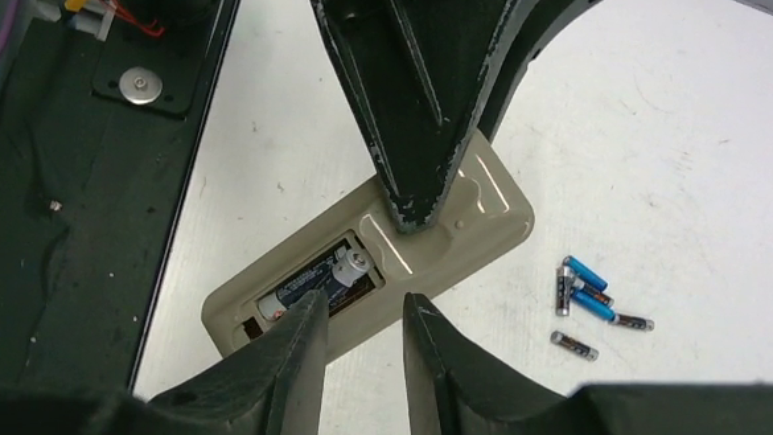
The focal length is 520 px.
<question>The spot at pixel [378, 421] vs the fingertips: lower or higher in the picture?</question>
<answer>The spot at pixel [378, 421] is lower in the picture.</answer>
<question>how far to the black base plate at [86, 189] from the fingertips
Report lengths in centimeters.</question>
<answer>That's about 30.0 cm.</answer>
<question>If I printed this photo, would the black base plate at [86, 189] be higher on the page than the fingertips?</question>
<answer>Yes.</answer>
